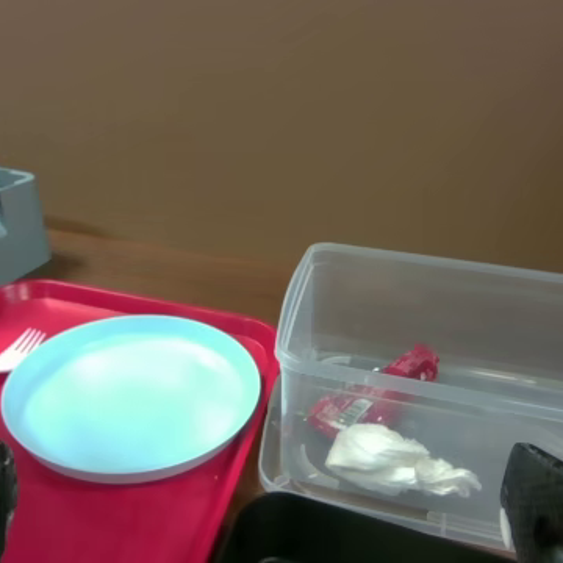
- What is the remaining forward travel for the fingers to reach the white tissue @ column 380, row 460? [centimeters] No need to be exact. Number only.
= 15
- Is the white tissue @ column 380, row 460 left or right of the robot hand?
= right
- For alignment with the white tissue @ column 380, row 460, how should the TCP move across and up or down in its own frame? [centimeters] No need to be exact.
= right: 7, down: 15
